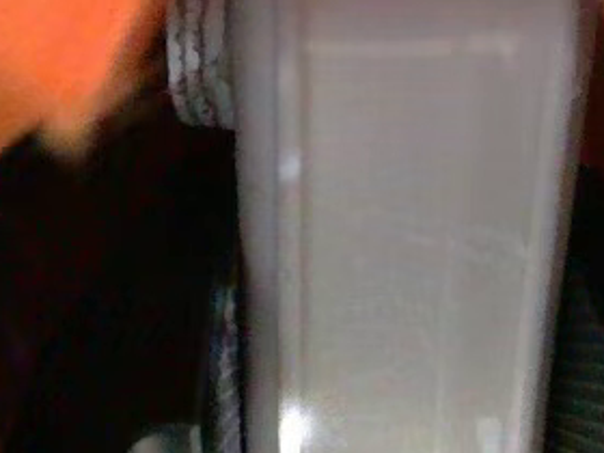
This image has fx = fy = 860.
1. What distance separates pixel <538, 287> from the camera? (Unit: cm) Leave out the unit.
6.6
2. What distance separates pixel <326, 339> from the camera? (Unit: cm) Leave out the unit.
6.9
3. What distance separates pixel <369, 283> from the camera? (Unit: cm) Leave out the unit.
6.6
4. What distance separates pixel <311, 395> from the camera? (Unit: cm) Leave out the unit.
7.1
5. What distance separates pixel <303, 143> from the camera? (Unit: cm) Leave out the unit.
6.2
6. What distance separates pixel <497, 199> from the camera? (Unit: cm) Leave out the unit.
6.3
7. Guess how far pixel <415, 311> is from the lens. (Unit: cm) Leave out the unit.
6.7
